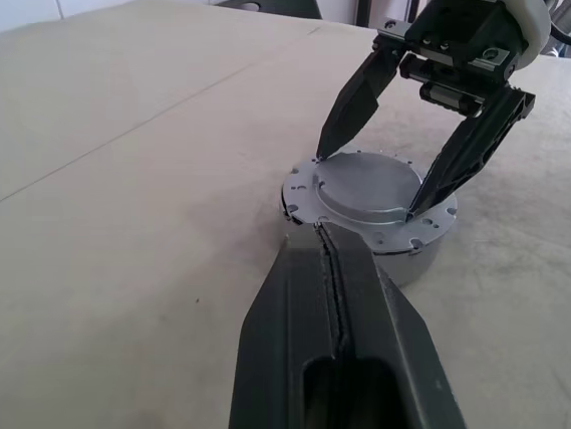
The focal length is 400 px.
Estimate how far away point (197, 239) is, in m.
0.224
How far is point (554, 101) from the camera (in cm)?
39.0
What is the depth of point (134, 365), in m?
0.163
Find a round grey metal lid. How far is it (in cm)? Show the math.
Pixel: (359, 190)
Edges: (296, 167), (447, 229)
Span in the image = sqrt((447 - 296)^2 + (229 - 167)^2) = 163 px
True span ≈ 9.0 cm
Distance = focal length * true span / span in the image = 400 * 9.0 / 163 = 22.1 cm
